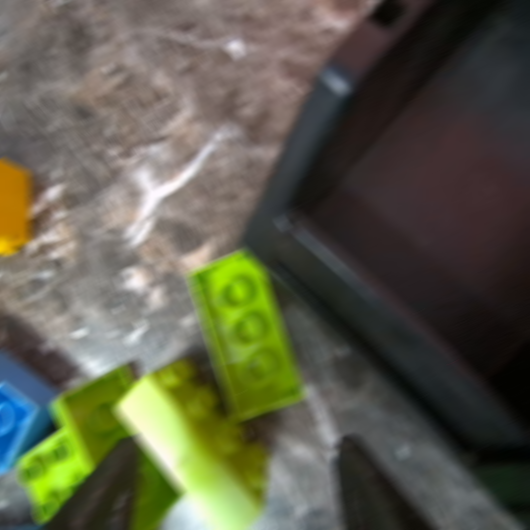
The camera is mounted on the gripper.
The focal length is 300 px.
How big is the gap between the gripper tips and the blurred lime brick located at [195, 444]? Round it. approximately 3 centimetres
